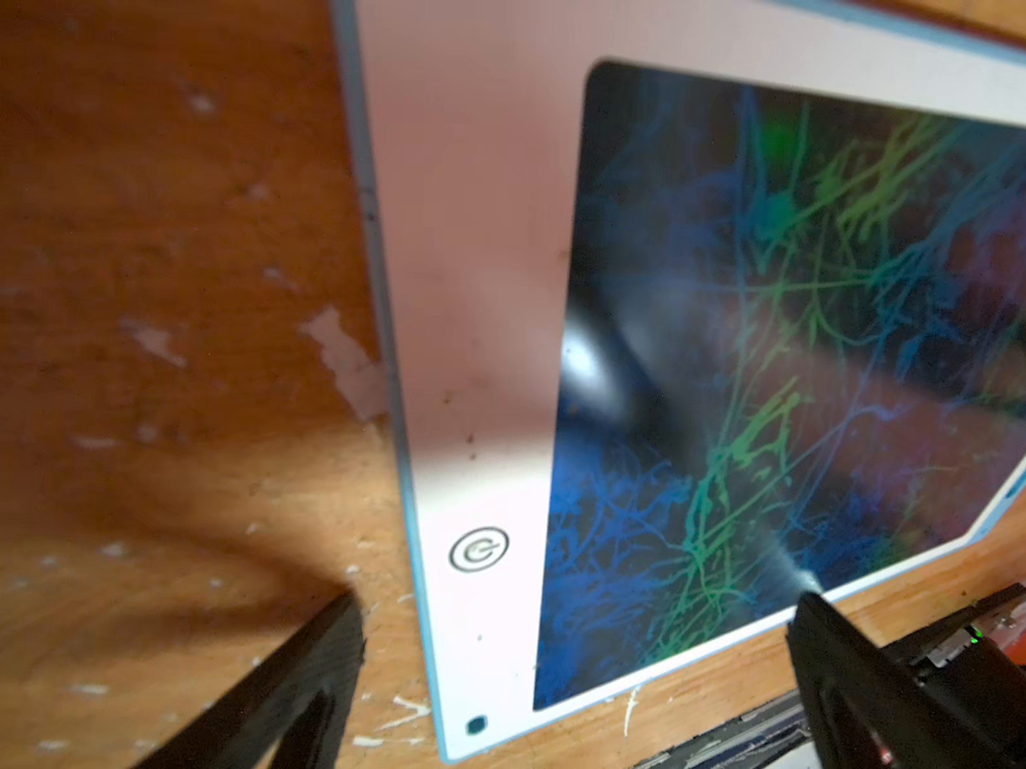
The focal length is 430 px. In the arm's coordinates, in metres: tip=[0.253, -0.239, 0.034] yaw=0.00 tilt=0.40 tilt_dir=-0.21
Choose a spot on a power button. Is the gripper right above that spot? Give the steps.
Power button: pixel (478, 550)
Spot straight below the gripper: (549, 564)
Error right in the picture: about -0.016 m
Error up in the picture: about 0.013 m
Picture right, in the arm's axes = (cos(yaw), sin(yaw)) = (cos(0.00), sin(0.00)) = (1.000, 0.000)
Picture up, in the arm's axes = (-sin(yaw), cos(yaw)) = (0.000, 1.000)
Move = error right * picture right + error up * picture up = -0.016 * (1.000, 0.000) + 0.013 * (0.000, 1.000) = (-0.016, 0.013) m
Target = tip + move = (0.253, -0.239) + (-0.016, 0.013) = (0.237, -0.226) m
Length of the move = sqrt((-0.016)^2 + 0.013^2) = 0.021 m
Lined up (within 0.02 m)? 0.021 >= 0.02, so no
